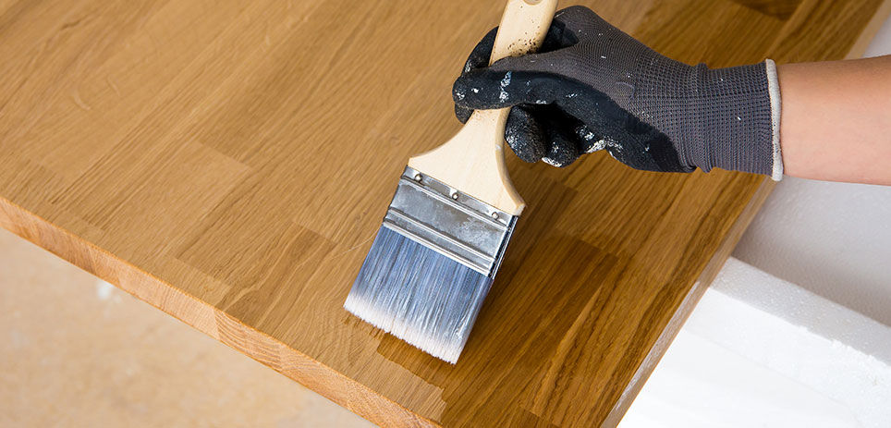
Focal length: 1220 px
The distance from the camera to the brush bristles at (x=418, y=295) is 29 in.
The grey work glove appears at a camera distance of 28 in.
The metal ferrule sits 29 in from the camera.
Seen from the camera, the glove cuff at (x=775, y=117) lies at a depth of 27 in.
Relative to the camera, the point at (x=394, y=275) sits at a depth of 29 in.
